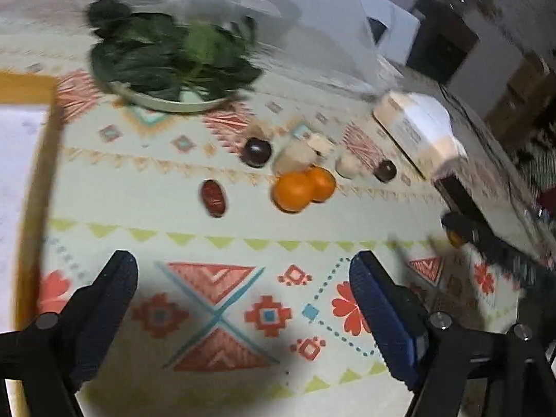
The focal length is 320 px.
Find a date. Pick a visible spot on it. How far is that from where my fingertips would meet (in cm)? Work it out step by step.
Where the fingertips would meet: pixel (243, 251), depth ≈ 13.1 cm
Date: pixel (213, 198), depth ≈ 25.1 cm
Forward = object depth − fingertip depth = 25.1 − 13.1 = 12.0 cm
Right of the fingertips ≈ -2.3 cm
Down from the fingertips ≈ -1.1 cm
Straight-line distance = √(forward² + right² + down²) = √(12.0² + (-2.3)² + (-1.1)²) = 12.3 cm
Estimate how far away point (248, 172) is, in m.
0.306
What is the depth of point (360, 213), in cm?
32.3
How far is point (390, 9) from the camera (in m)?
0.913
